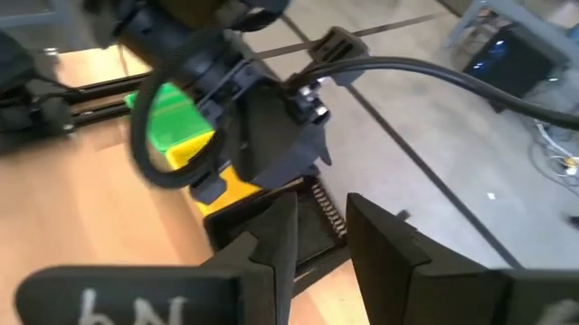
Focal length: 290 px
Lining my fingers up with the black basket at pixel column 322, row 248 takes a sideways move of 3.8 centimetres right.
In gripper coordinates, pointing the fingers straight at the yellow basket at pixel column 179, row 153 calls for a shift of 16.4 centimetres left and 8.2 centimetres down.
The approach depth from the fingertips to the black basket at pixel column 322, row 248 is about 25.0 centimetres.
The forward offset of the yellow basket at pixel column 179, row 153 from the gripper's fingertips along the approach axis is 29.5 centimetres.
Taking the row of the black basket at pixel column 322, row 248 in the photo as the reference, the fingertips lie above it.
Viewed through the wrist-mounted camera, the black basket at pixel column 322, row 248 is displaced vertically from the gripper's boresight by 20.9 centimetres down.
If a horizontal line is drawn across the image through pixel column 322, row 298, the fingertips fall above it.
